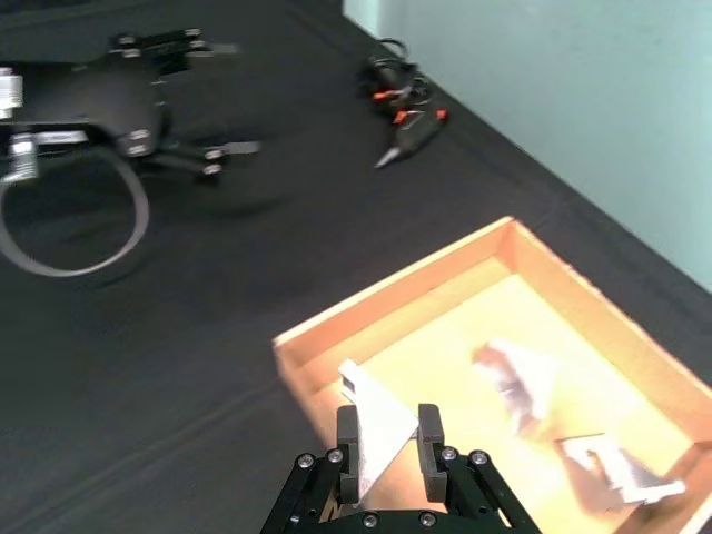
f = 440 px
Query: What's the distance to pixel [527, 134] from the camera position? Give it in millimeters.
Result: 768
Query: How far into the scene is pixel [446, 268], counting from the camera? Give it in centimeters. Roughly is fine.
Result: 32
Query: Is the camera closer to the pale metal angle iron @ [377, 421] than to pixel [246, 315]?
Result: yep
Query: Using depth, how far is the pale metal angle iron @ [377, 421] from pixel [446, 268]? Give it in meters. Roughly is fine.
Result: 0.19
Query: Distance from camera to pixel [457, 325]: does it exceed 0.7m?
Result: nope
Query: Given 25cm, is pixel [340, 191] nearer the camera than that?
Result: nope
